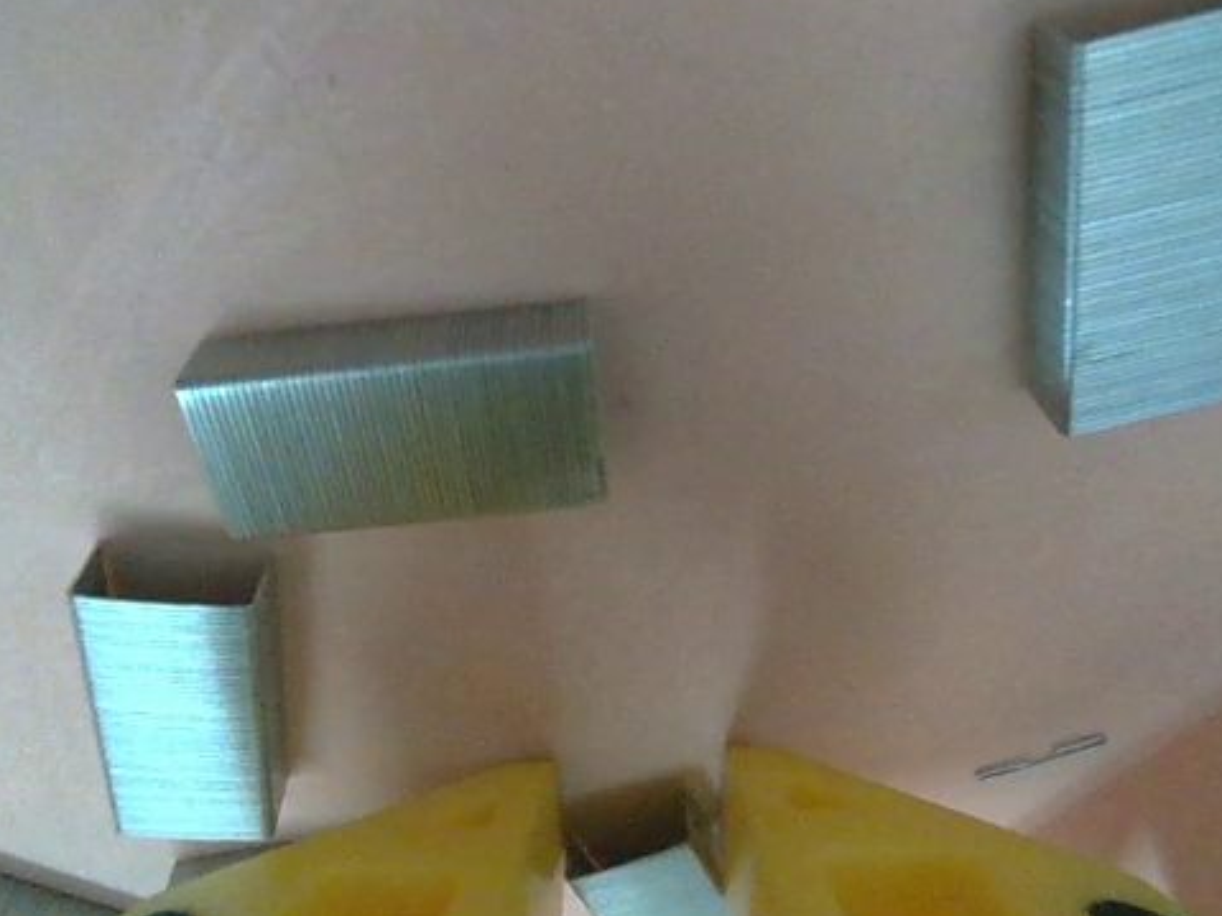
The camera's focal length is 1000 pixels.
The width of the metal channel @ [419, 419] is 0.013 m.
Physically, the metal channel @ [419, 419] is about 0.025 m in length.
